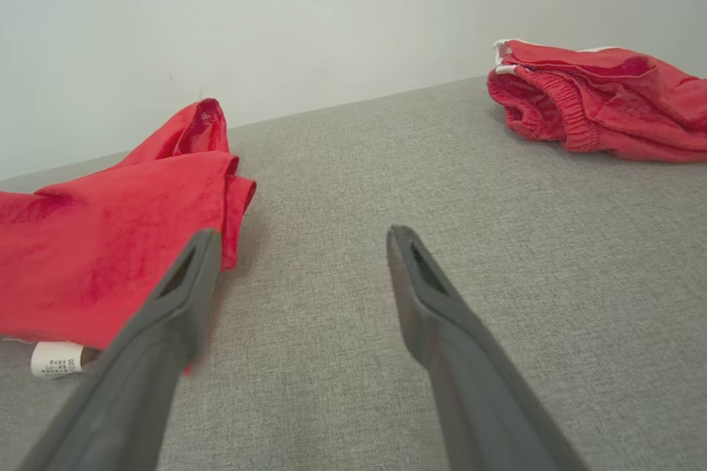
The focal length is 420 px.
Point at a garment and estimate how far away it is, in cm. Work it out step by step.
Position in the image: (596, 100)
Edges: (640, 159), (653, 58)
Size in the image = sqrt((653 - 640)**2 + (159 - 58)**2) = 102 px
True size ~ 6.1 cm
Distance from the camera = focal length * true size / size in the image = 420 * 6.1 / 102 = 25.1 cm
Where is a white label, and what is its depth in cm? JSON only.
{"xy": [55, 360], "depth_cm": 20.1}
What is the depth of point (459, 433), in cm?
6.5
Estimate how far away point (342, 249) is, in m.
0.246
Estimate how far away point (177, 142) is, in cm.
31.2
